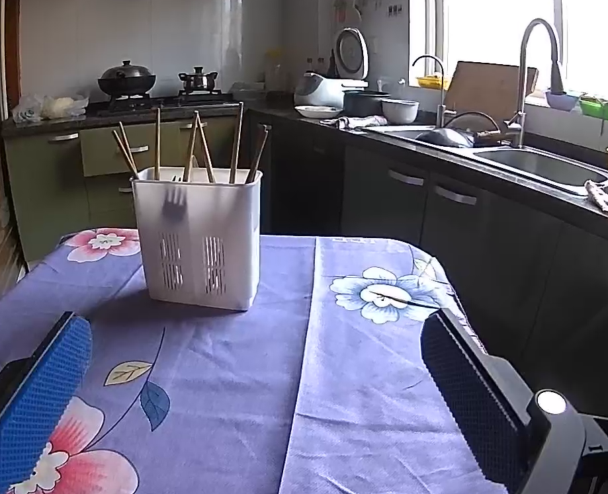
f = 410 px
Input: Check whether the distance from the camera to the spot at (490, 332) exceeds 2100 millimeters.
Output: No
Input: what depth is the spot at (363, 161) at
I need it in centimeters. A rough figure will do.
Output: 128 centimeters
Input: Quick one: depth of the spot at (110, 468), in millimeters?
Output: 262 millimeters
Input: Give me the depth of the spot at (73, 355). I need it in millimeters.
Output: 98 millimeters
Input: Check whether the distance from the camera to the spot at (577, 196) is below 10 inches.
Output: No
